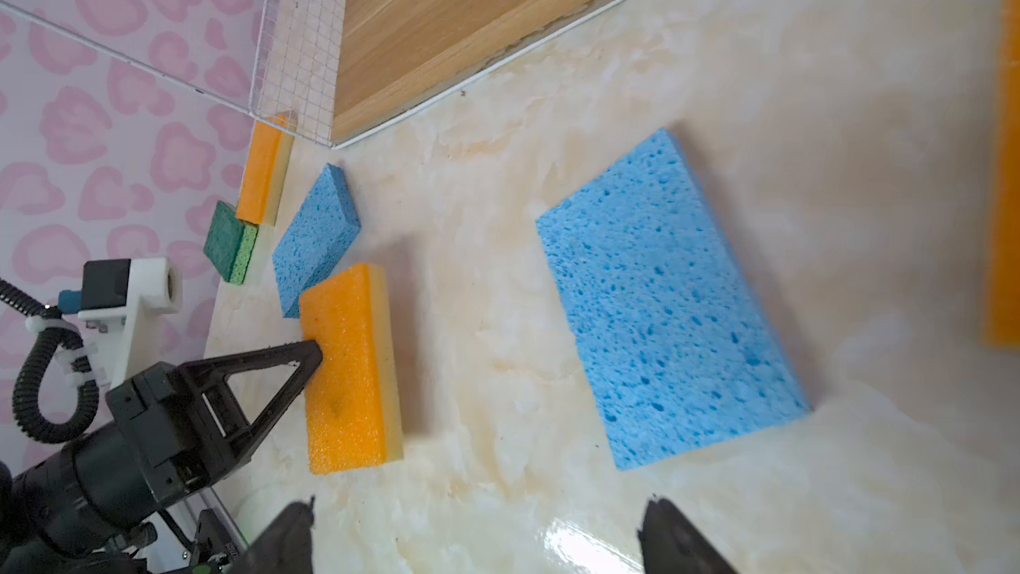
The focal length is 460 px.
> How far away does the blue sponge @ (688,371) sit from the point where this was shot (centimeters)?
About 17.7 centimeters.
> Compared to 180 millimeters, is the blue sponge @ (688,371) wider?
No.
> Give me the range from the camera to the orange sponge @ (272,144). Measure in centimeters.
About 51.6 centimeters.
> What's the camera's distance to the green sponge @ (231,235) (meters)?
About 0.551 meters.
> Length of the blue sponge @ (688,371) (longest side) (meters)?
About 0.117 meters.
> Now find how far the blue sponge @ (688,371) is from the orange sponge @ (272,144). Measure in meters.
About 0.491 meters.
